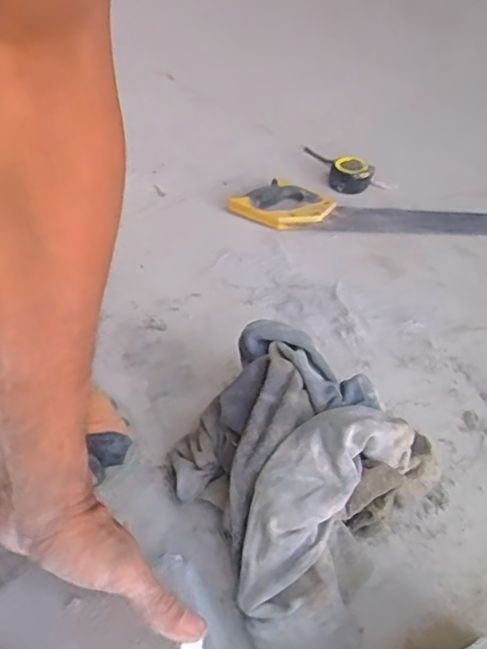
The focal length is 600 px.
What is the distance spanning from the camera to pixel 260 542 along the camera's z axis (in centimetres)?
49.6

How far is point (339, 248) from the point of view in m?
0.898

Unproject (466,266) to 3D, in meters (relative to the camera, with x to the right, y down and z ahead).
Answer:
(0.332, -0.087, 0.881)

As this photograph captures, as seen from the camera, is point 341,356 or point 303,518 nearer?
point 303,518

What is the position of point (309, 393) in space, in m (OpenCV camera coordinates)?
(0.062, 0.065, 0.567)

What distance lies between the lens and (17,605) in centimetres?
43.4

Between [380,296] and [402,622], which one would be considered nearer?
[402,622]

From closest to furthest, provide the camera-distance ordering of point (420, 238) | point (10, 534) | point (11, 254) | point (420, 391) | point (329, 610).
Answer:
point (11, 254) → point (10, 534) → point (329, 610) → point (420, 391) → point (420, 238)

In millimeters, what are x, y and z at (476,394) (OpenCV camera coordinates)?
(273, 82, 693)

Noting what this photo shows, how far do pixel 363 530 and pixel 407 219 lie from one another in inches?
22.10

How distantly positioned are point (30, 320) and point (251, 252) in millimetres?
596

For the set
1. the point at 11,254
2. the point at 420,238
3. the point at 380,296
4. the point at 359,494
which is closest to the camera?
the point at 11,254

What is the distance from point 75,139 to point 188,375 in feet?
1.496

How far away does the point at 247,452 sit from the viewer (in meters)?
0.534

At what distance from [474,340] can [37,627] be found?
1.892ft

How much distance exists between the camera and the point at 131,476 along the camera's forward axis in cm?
61.4

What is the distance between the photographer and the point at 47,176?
293 mm

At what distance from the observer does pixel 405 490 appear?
0.578 metres

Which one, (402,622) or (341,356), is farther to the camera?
(341,356)

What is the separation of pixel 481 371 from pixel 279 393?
0.295 meters

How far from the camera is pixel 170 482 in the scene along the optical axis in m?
0.609

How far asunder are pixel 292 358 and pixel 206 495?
154 millimetres

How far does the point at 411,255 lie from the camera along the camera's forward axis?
889 mm
